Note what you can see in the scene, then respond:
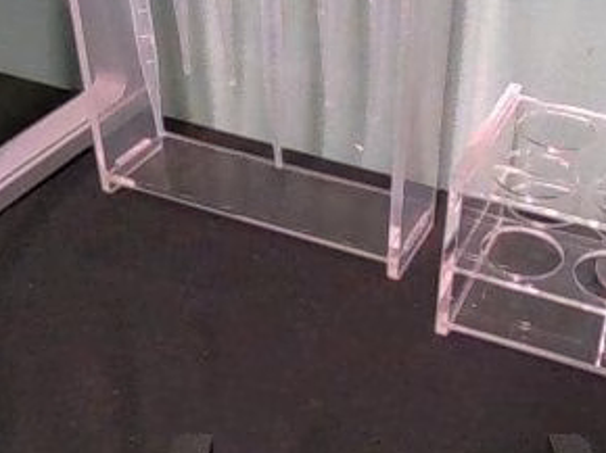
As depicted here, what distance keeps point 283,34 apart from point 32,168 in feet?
0.448

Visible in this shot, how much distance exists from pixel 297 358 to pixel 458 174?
0.090 m

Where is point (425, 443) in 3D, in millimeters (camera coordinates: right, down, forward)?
(41, 72, 275)

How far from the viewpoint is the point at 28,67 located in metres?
0.505

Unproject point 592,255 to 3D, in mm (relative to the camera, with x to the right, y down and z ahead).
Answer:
(113, 11, 317)

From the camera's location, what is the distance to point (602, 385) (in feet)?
0.958

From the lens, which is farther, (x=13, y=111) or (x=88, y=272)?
(x=13, y=111)

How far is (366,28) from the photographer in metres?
0.375

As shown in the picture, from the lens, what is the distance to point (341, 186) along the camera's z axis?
1.299ft

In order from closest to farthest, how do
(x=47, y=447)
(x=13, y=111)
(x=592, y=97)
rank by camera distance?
(x=47, y=447), (x=592, y=97), (x=13, y=111)

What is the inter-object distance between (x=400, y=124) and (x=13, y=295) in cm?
17.1

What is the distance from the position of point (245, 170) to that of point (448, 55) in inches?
4.44

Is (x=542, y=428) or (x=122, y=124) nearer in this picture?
(x=542, y=428)

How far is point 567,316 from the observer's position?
1.037 ft

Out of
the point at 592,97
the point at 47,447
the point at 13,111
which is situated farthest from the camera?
the point at 13,111

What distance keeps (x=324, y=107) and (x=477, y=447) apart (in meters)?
0.197

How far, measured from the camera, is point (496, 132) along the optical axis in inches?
12.55

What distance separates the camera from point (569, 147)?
13.58 inches

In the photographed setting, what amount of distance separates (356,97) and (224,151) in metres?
0.071

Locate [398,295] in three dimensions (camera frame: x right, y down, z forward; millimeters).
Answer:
(39, 28, 336)

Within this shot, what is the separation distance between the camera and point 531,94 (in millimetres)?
354

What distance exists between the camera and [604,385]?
0.958ft

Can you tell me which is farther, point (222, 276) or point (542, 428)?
point (222, 276)
